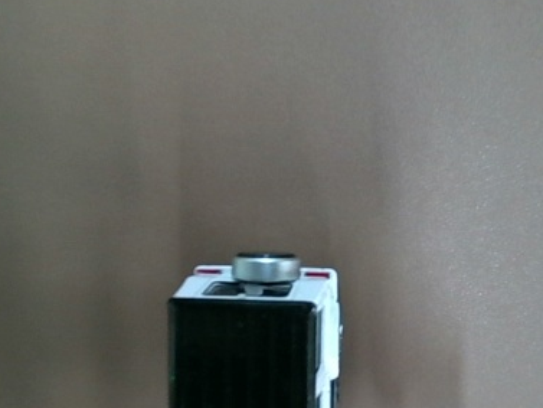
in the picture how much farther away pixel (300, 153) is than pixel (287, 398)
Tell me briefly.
Approximately 5.3 cm.
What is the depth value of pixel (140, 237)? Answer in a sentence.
It's about 21.2 cm away.
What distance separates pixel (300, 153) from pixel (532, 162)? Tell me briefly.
8.2 cm
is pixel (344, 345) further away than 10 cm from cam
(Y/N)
Y
